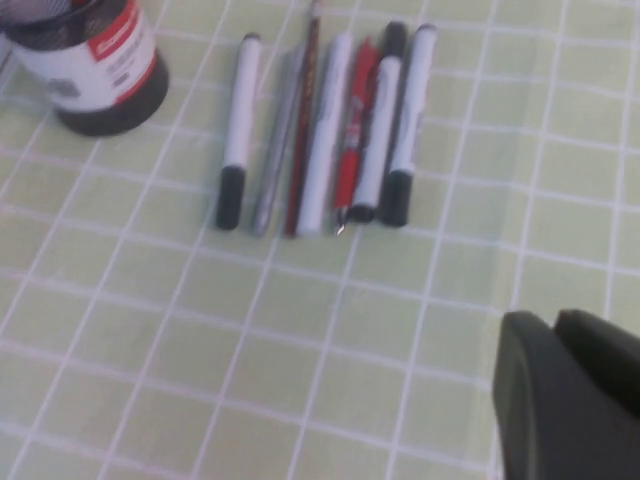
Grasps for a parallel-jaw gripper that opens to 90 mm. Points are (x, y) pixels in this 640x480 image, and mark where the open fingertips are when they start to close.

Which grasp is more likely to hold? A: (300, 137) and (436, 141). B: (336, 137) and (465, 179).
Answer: A

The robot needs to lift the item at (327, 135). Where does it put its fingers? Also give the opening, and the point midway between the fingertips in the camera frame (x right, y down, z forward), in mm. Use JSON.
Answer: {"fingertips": [[302, 123], [437, 136]], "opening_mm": 88, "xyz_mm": [36, -76, 392]}

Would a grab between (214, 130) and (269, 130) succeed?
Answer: Yes

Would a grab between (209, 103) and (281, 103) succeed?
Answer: Yes

